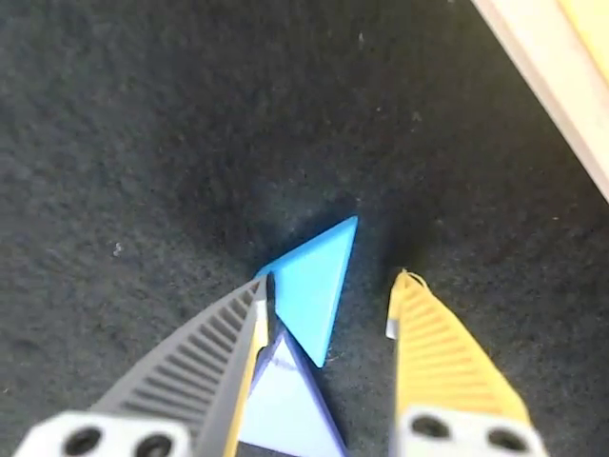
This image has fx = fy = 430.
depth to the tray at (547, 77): 9.3cm.
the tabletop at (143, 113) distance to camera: 9.9cm.
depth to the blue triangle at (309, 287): 11.3cm.
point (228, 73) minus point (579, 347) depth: -4.0cm.
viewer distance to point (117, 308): 12.2cm.
